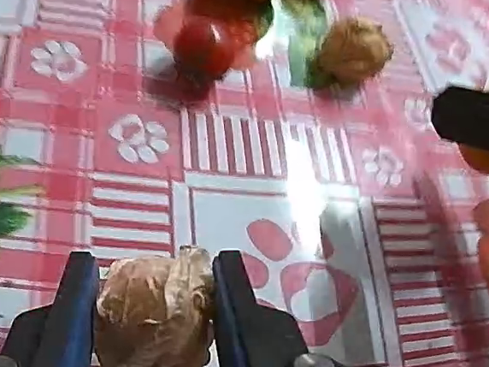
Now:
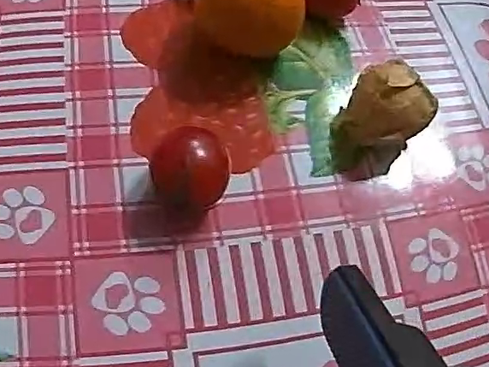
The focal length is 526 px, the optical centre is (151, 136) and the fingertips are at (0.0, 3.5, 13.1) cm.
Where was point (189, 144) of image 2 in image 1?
[209, 30]
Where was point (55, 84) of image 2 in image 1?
out of view
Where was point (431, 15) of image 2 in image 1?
[392, 8]
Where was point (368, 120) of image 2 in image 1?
[339, 50]
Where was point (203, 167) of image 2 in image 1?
[217, 48]
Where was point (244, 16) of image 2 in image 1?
out of view
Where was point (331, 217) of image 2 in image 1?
[303, 117]
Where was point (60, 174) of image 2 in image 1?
[94, 39]
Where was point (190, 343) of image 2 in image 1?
[187, 179]
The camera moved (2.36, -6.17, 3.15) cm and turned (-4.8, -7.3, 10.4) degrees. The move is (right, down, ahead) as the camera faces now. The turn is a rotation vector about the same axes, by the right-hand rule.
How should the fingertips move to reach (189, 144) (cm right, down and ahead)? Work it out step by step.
In image 1: (209, 30)
Lens distortion: small
Corrected for the turn = (209, 30) rotated by (4.8, 7.3, -10.4) degrees = (255, -35)
Disparity in y = -35 − 144 = -179 px
Pixels from centre = -35 − 136 = -171 px
Depth = (focal length × move down − pixels from centre × move ahead) / disparity = (526 × (-6.17) − (-171) × 3.15) / (-179) = (-3245.42 − (-538.65)) / (-179) = -2706.77 / (-179) = 15.1 cm
Right of the camera = (x − centre x) × depth / focal length = (189 − 151) × 15.1 / 526 = 1.1 cm
Down from the camera = (y − centre y) × depth / focal length = (144 − 136) × 15.1 / 526 = 0.2 cm
From the fingertips = (right, down, depth) − fingertips = (1.1, 0.2, 15.1) − (0.0, 3.5, 13.1) = (1.1, -3.3, 2.0) cm
Between the fingers? no
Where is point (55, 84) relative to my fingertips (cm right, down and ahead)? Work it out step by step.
In image 1: out of view, so can't triangulate
Estimated depth ≈ 17.6 cm
Right of the camera = (x − centre x) × depth / focal length = (55 − 151) × 17.6 / 526 = -3.2 cm
Down from the camera = (y − centre y) × depth / focal length = (84 − 136) × 17.6 / 526 = -1.7 cm
From the fingertips = (right, down, depth) − fingertips = (-3.2, -1.7, 17.6) − (0.0, 3.5, 13.1) = (-3.2, -5.2, 4.5) cm
Between the fingers? no
